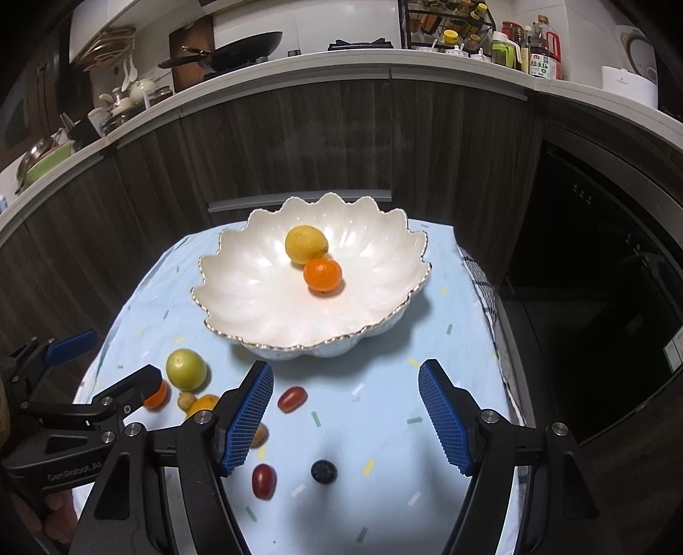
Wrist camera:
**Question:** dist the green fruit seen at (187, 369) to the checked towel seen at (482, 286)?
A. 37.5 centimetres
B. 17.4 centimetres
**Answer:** A

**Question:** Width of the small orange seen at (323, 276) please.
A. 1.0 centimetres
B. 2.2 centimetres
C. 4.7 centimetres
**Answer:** C

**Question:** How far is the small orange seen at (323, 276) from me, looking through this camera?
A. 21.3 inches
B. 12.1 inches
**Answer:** B

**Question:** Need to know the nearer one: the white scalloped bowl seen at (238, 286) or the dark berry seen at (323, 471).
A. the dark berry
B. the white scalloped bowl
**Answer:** A

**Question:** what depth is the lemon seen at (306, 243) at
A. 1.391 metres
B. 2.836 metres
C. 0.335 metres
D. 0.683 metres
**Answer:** C

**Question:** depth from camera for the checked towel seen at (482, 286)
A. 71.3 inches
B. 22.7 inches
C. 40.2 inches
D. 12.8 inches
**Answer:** D

